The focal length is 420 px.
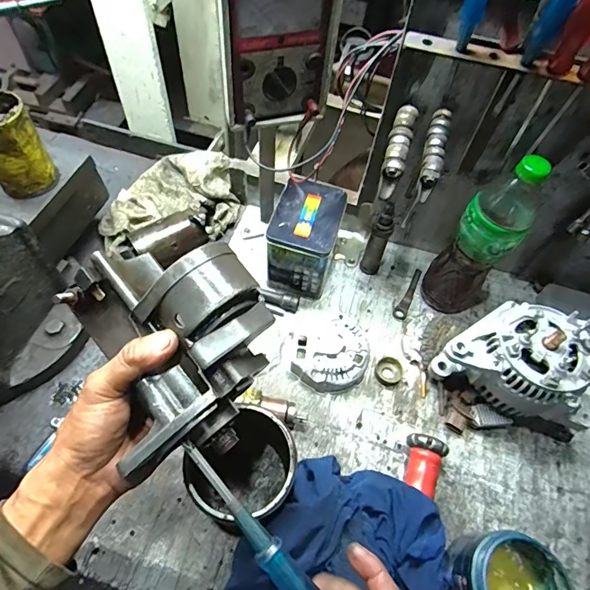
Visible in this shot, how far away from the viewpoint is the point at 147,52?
791mm

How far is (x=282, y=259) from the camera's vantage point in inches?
26.88

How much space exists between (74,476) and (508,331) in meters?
0.47

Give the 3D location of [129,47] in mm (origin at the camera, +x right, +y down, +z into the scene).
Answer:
(-317, -475, 797)

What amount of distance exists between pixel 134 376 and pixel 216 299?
0.266ft

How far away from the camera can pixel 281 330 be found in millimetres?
633

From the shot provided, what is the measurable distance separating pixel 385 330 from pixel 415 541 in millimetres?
286

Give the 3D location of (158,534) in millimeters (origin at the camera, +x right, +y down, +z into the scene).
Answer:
(-159, 279, 487)

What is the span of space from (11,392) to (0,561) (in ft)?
1.19

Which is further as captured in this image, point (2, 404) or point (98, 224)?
point (98, 224)

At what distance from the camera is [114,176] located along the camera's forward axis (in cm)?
82.7

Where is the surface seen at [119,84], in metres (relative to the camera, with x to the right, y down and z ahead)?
(-0.370, -0.445, 0.880)

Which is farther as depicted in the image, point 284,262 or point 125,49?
point 125,49

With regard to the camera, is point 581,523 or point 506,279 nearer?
point 581,523

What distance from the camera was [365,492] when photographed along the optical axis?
484 millimetres

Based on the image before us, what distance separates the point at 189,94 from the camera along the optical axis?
120.9cm

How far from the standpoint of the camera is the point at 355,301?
668 millimetres

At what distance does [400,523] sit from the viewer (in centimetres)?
45.6

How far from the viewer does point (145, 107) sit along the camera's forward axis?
903 mm

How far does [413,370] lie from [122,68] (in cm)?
80.8

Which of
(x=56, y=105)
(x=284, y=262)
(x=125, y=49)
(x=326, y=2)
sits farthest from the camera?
(x=56, y=105)

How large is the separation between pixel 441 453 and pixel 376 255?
0.30 meters

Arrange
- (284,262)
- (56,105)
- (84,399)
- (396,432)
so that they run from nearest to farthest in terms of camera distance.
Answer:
(84,399) < (396,432) < (284,262) < (56,105)
